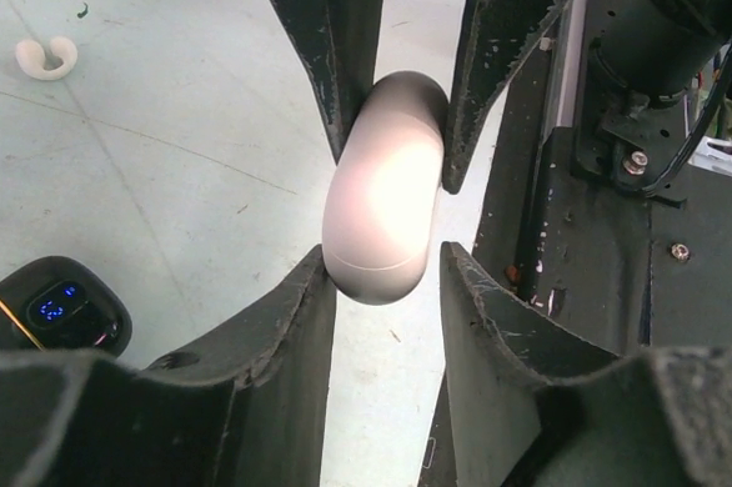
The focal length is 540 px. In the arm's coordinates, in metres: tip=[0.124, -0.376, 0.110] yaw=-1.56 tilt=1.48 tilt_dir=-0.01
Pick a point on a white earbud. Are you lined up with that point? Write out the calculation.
White earbud: at (29, 53)
Going straight down, the gripper lands at: (387, 252)
Error right in the image ≈ -0.170 m
Error up in the image ≈ 0.140 m
Image right, in the arm's axes = (cos(yaw), sin(yaw)) = (cos(-1.56), sin(-1.56)) = (0.011, -1.000)
Image up, in the arm's axes = (-sin(yaw), cos(yaw)) = (1.000, 0.011)
Move = error right * image right + error up * image up = -0.170 * (0.011, -1.000) + 0.140 * (1.000, 0.011) = (0.138, 0.172) m
New position = tip + move = (0.124, -0.376) + (0.138, 0.172) = (0.262, -0.204) m
Length of the move = sqrt(0.138^2 + 0.172^2) = 0.221 m
Lined up (within 0.02 m)? 0.221 >= 0.02, so no
